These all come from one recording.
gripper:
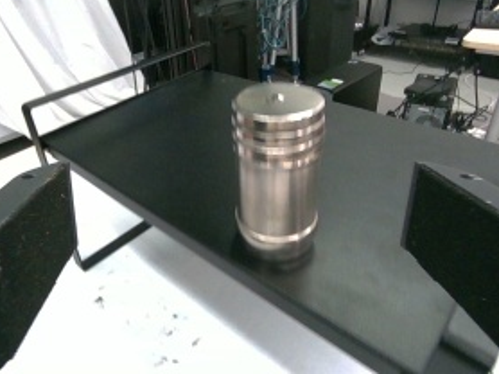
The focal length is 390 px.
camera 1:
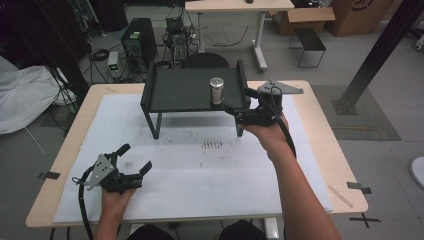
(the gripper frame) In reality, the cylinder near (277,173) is 4cm wide.
